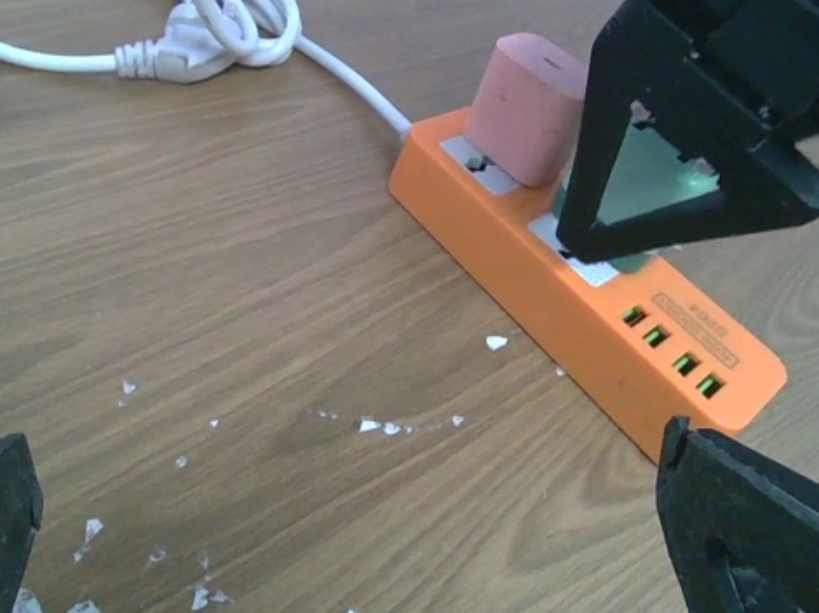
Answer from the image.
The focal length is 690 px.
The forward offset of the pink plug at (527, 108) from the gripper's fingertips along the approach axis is 0.175 m.
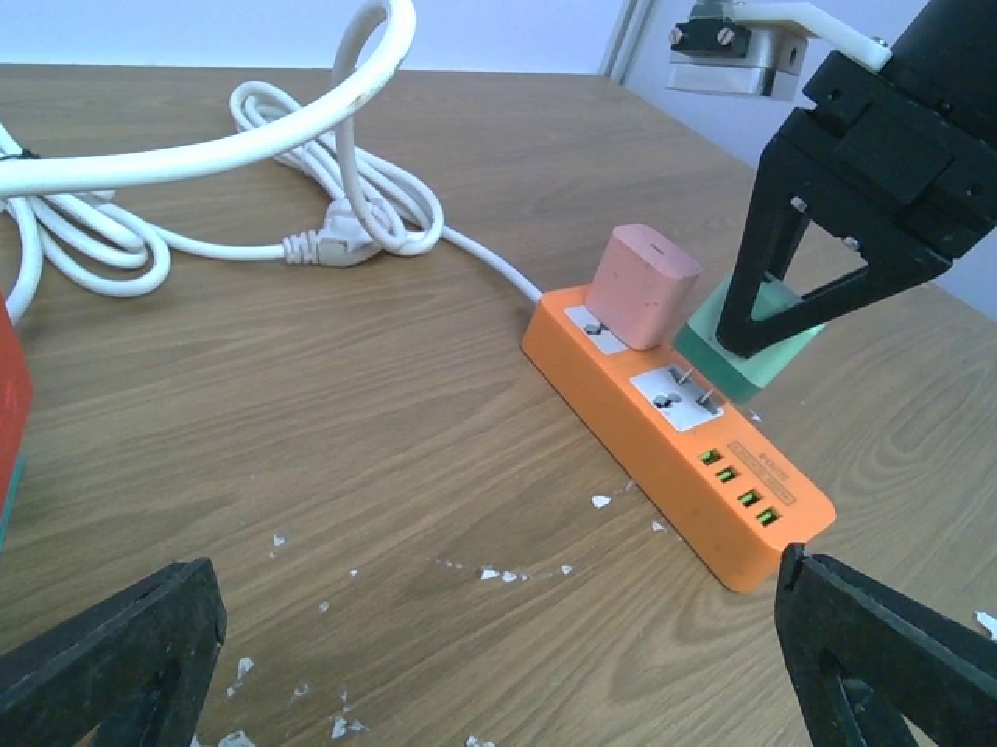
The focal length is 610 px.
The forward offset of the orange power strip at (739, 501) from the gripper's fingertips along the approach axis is 0.120 m.
